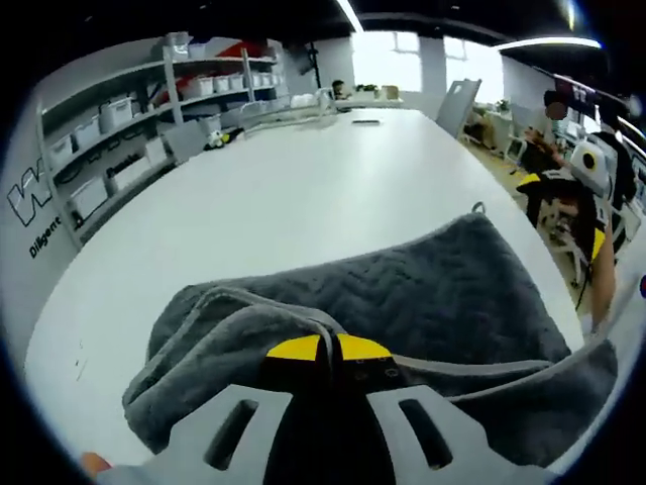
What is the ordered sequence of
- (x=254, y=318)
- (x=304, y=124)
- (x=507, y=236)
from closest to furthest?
(x=254, y=318) < (x=507, y=236) < (x=304, y=124)

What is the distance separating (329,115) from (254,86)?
3150 millimetres

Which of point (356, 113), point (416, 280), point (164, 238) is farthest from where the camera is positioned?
point (356, 113)

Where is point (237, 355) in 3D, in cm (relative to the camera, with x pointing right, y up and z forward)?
(-5.6, -7.1, 11.3)

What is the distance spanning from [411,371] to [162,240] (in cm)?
40.3

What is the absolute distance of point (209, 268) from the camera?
23.0cm

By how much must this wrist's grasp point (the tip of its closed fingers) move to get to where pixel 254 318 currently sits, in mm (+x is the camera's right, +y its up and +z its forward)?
(-46, 0, 7)

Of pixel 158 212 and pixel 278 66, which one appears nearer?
pixel 158 212

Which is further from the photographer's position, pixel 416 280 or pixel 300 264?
pixel 300 264

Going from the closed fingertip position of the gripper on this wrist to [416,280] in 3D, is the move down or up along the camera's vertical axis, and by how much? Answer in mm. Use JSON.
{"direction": "up", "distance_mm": 21}

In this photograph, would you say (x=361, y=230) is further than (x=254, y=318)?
Yes

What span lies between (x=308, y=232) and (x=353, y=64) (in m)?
6.393

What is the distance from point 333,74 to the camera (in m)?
4.662

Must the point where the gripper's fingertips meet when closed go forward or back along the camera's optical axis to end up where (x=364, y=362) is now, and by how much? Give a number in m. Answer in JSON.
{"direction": "back", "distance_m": 0.043}

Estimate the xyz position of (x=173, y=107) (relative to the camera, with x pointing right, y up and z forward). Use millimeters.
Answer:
(-1611, 1408, 1453)

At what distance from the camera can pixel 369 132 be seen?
0.656 metres

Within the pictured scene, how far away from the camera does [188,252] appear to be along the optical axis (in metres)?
0.260

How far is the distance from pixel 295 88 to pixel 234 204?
5.668m

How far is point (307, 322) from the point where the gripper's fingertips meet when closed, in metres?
0.010

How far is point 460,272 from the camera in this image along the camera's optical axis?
0.149 metres

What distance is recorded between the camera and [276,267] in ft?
0.719

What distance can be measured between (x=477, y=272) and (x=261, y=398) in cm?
18.0

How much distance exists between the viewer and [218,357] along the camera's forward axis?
0.110 m

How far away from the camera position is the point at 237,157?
0.635m

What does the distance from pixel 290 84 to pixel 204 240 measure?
5.805 m

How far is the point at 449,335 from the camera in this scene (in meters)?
0.117

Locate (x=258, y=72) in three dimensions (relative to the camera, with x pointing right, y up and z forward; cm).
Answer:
(-149.5, 371.3, 339.2)
